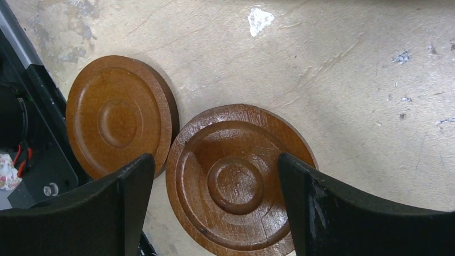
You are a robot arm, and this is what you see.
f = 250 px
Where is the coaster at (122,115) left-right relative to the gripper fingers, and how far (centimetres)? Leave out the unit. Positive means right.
-8
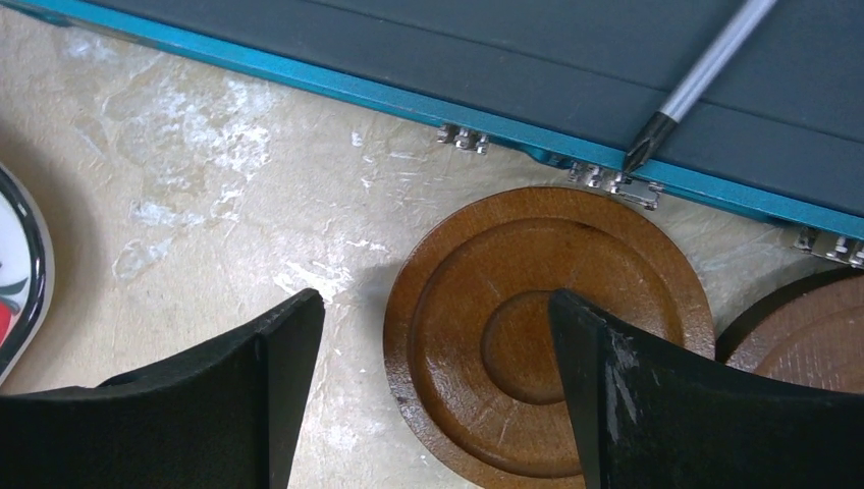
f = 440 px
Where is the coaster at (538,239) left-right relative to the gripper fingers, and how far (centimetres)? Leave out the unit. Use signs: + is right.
3
